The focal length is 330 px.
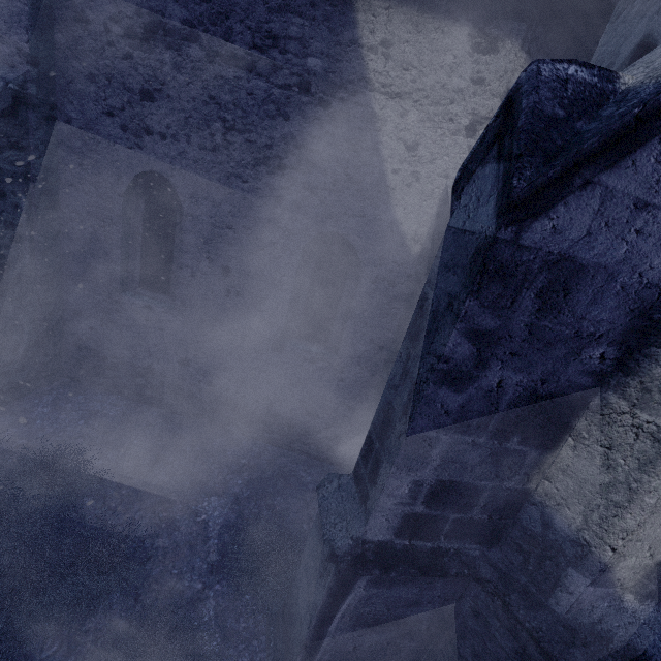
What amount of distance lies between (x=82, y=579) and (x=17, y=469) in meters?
1.97

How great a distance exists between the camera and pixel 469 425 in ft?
6.79

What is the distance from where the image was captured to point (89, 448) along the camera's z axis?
4.88 metres

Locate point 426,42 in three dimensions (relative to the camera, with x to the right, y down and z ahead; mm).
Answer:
(1155, -3478, 3996)

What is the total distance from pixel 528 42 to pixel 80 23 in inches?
227

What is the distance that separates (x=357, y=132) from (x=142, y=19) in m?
3.16

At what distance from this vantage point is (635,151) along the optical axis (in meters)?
1.47

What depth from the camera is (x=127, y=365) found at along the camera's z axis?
6.20 meters

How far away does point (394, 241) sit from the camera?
190 inches

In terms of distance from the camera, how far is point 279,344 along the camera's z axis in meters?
5.63

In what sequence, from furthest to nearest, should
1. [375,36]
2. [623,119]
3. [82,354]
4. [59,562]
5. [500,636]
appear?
[82,354] → [375,36] → [59,562] → [500,636] → [623,119]

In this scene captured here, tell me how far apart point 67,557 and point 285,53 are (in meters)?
6.49

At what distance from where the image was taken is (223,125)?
4.60 m

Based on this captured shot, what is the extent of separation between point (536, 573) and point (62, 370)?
25.9 ft

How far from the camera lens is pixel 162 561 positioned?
4105 mm

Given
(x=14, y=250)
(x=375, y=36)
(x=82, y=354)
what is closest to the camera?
(x=375, y=36)

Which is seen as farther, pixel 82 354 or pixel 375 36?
pixel 82 354

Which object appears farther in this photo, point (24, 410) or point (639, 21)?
point (24, 410)

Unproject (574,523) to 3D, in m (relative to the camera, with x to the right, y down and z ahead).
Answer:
(1.60, 1.26, 2.16)

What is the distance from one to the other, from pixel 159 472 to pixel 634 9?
7.83 m

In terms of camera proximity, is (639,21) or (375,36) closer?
(639,21)

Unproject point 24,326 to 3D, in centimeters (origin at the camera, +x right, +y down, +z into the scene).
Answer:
(-504, -6, 544)

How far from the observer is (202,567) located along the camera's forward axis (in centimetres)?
417
